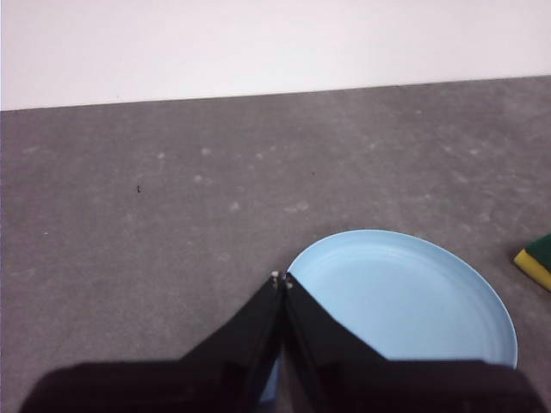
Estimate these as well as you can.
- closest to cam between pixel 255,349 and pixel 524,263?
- pixel 255,349
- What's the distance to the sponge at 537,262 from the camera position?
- 40.9 centimetres
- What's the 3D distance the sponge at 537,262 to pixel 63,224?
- 52.4 centimetres
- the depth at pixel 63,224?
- 45.7 centimetres
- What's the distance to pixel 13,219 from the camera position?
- 46.1 centimetres
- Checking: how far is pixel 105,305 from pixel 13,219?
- 19.1 centimetres
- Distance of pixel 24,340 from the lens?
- 33.9 centimetres
